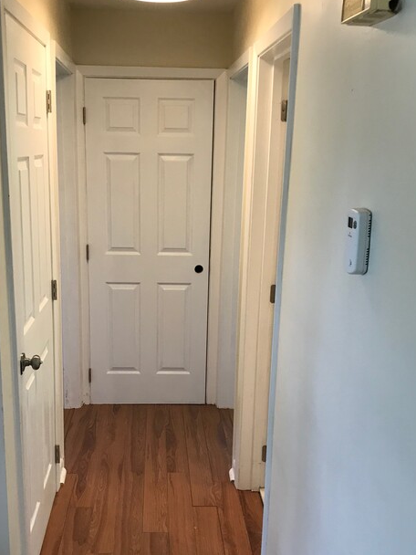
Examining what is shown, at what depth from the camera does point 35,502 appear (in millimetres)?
2326

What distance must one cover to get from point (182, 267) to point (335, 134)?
7.85 ft

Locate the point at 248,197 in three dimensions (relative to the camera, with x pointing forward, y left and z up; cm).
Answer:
(272, -18, 35)

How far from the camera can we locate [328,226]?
1.48 metres

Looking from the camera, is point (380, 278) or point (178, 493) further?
point (178, 493)

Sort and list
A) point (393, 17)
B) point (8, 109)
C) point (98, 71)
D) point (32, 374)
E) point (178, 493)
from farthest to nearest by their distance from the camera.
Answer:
1. point (98, 71)
2. point (178, 493)
3. point (32, 374)
4. point (8, 109)
5. point (393, 17)

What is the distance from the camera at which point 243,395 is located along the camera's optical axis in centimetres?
282

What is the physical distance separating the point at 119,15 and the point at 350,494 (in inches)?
120

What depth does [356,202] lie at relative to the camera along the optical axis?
128 cm

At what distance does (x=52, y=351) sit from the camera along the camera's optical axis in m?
2.68

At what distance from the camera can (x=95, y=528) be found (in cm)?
259

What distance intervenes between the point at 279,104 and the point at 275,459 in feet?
4.69

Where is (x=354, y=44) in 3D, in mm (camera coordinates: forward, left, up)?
(1318, -307, 489)

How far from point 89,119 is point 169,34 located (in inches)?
25.9

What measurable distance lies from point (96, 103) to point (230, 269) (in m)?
1.26

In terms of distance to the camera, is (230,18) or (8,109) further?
(230,18)

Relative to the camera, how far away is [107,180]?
3.64m

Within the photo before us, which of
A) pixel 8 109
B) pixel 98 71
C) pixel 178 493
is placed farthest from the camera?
pixel 98 71

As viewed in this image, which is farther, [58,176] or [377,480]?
[58,176]

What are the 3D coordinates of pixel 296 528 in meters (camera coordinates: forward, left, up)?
(1.71, -0.25, -0.72)

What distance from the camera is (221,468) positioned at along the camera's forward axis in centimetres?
316

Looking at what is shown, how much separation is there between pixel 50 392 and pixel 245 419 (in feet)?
2.99

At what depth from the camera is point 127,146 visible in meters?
3.61
